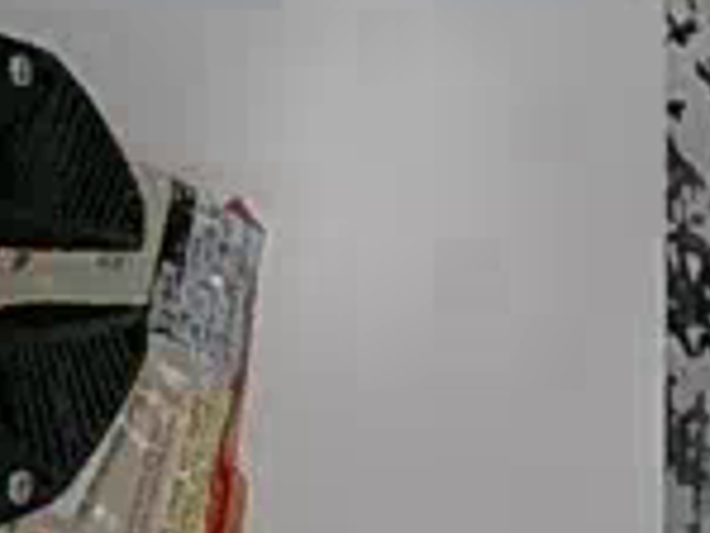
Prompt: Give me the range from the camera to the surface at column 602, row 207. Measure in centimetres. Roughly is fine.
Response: The depth is 53 cm.

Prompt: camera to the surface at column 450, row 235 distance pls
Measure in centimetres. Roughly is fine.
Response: About 45 cm.

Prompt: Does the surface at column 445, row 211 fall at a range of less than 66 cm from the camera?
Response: Yes.

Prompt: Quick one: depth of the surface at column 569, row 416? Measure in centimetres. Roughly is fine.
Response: 48 cm or so.

